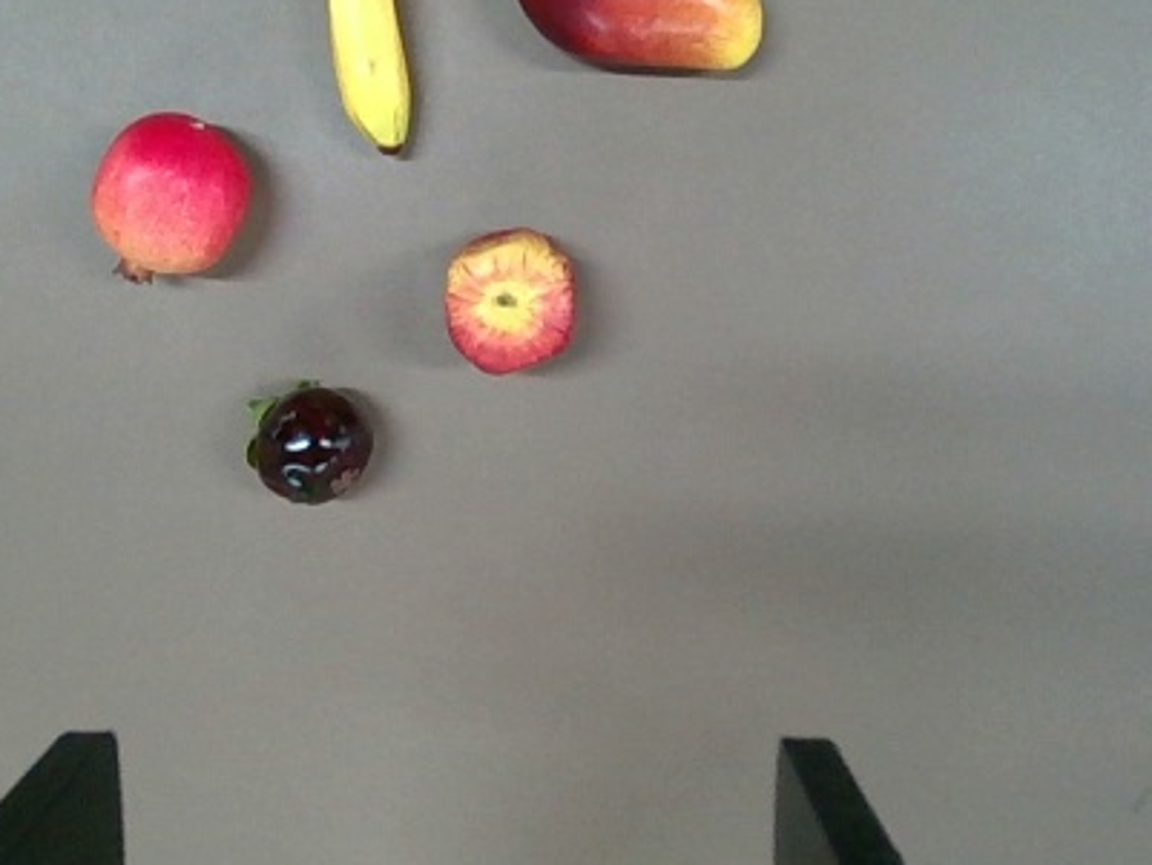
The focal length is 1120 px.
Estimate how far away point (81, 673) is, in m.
0.632
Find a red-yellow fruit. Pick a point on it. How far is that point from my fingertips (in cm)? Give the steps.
Where the fingertips would meet: at (447, 795), depth ~ 16.4 cm
Red-yellow fruit: at (173, 182), depth ~ 52.5 cm
Forward = object depth - fingertip depth = 52.5 - 16.4 = 36.1 cm
Right of the fingertips ~ -15.2 cm
Down from the fingertips ~ -15.3 cm
Straight-line distance = sqrt(forward**2 + right**2 + down**2) = sqrt(36.1**2 + (-15.2)**2 + (-15.3)**2) = 42.1 cm
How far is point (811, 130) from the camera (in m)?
0.573
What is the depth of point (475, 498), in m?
0.608
